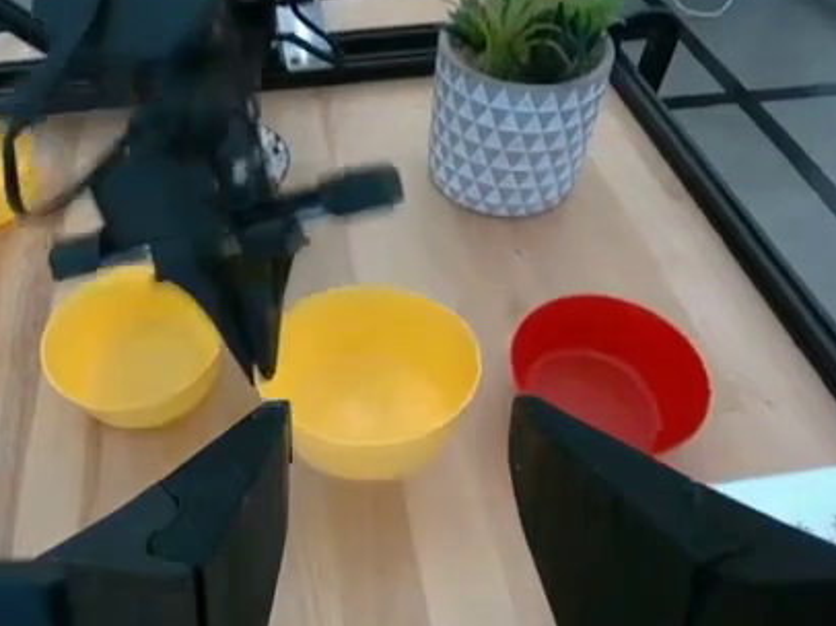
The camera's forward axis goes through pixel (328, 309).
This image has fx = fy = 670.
How far is the potted plant from the fingertips along the camera's axes (x right, y up, z backward)? Express x, y, z in centimeters as the signed offset from the fingertips to it.
(12.6, 20.2, -35.8)
